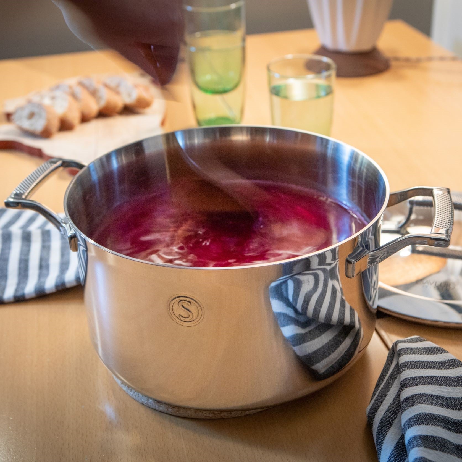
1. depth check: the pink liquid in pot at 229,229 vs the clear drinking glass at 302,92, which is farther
clear drinking glass
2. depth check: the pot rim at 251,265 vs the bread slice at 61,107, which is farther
bread slice
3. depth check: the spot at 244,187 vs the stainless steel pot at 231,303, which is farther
spot at 244,187
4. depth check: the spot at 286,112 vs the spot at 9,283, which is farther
spot at 286,112
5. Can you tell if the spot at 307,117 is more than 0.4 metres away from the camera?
Yes.
